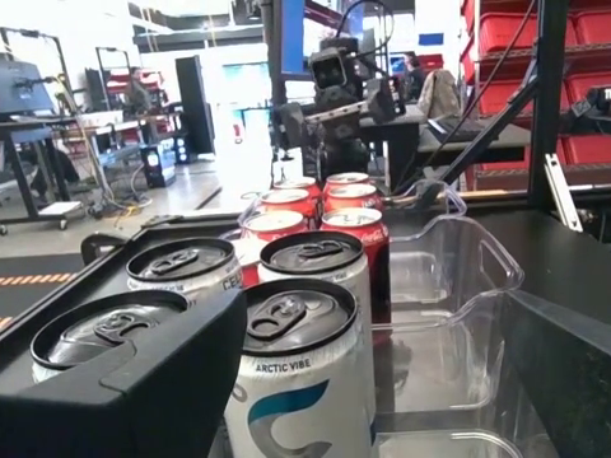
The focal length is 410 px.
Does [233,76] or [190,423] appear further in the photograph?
[233,76]

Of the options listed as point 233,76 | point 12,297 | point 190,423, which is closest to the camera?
point 190,423

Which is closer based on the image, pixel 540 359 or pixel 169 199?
pixel 540 359

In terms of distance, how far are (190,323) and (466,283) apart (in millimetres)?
369

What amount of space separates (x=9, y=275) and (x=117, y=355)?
3531mm

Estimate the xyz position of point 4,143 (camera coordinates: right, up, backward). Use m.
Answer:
(-2.680, 0.768, -3.949)

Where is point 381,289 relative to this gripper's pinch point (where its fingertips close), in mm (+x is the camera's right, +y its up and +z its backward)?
(40, -28, -219)

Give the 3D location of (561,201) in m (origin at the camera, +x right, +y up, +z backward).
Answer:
(0.429, 0.046, -0.650)

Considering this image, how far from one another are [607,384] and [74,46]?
550.7 cm

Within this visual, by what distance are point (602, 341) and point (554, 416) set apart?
0.023 m

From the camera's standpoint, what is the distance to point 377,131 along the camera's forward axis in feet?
3.927

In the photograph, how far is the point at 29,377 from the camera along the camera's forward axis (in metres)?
0.417

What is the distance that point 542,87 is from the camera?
68.5 centimetres

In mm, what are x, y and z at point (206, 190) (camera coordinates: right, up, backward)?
(-1060, 421, -4621)

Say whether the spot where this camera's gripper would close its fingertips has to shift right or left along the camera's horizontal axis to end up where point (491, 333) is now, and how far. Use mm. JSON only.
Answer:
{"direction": "right", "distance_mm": 106}

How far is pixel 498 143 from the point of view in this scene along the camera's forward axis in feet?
3.680

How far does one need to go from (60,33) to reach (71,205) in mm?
1820

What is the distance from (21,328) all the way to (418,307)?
442 mm

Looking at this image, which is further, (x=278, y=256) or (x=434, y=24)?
(x=434, y=24)

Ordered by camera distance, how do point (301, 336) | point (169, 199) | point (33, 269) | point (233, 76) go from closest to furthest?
point (301, 336) → point (33, 269) → point (169, 199) → point (233, 76)

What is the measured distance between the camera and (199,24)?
16.310 feet

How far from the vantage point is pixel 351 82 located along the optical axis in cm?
58.2

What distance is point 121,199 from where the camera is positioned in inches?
179.83

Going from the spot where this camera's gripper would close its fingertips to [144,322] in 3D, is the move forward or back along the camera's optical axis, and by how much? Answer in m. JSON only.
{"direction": "forward", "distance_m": 0.056}

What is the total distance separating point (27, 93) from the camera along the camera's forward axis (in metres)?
4.152

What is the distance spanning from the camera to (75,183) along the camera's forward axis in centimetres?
462.3

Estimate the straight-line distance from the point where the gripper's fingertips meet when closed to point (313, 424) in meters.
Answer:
0.076
